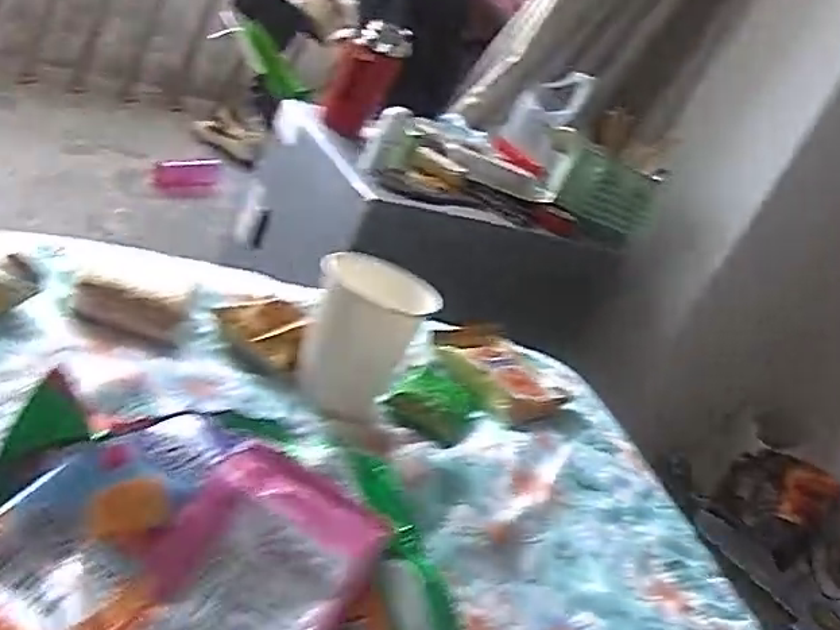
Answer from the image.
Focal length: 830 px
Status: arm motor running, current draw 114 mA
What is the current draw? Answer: The current draw is 114 mA.
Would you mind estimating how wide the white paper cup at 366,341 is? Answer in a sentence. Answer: I'd estimate 0.063 metres.
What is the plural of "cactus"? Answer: Cacti or cactuses
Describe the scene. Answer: A blurry, tilted view shows a table with a light blue floral cloth, holding a pale cup and colourful packages. Behind it, a grey and white cabinet is crowded with items, including a red flask and a green basket. A curtain hangs in the background.
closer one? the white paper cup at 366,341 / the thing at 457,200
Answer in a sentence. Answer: Pretty sure it's the white paper cup.
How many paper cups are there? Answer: Just one
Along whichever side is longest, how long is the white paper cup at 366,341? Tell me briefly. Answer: 0.103 metres.
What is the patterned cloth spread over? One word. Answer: Table
